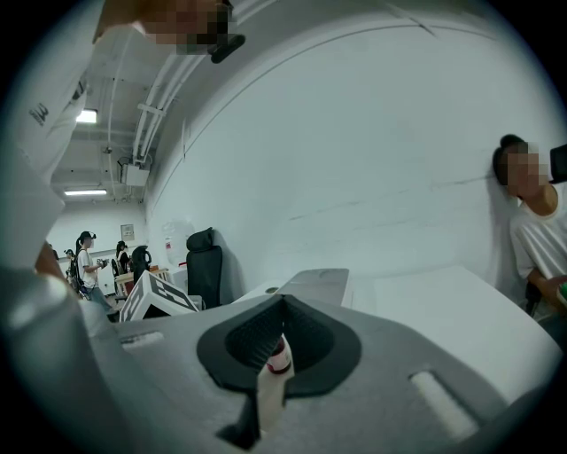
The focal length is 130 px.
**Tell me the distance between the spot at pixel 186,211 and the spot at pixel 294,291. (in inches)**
55.1 inches

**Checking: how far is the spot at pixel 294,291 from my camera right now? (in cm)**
35.7 centimeters

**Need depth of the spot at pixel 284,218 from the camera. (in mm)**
650 millimeters

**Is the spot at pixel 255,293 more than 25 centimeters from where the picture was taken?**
yes

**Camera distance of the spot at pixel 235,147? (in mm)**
789 millimeters

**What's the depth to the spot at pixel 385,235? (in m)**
0.438 meters

